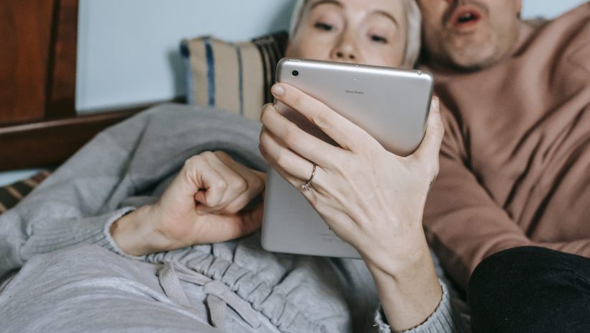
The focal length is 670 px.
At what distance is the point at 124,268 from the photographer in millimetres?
909

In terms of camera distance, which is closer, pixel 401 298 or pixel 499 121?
pixel 401 298

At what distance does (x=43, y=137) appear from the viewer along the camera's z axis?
1396 millimetres

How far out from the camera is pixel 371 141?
0.79 metres

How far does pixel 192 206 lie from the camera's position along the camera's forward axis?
1.00m

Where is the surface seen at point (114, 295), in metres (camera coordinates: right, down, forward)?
(-0.22, 0.15, 0.80)

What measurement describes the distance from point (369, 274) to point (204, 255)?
28 centimetres

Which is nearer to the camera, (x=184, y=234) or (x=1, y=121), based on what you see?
(x=184, y=234)

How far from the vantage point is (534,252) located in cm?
87

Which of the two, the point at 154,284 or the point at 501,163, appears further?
the point at 501,163

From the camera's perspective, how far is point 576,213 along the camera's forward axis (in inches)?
49.1

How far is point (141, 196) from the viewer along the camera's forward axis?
3.91 feet

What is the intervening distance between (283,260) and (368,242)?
26 centimetres

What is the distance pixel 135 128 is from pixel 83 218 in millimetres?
259

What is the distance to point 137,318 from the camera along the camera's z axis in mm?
744

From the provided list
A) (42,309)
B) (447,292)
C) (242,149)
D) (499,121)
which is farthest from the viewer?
(499,121)

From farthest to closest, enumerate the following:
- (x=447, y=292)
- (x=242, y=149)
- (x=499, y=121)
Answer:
(x=499, y=121) → (x=242, y=149) → (x=447, y=292)

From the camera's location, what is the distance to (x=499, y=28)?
1437 mm

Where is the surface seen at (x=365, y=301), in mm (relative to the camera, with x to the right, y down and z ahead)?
(115, 222, 1086)

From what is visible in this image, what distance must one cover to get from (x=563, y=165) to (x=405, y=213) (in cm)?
63

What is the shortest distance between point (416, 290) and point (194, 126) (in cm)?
54

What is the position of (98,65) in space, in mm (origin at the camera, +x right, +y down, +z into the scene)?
(-432, -223, 1478)

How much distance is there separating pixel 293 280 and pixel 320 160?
29 centimetres
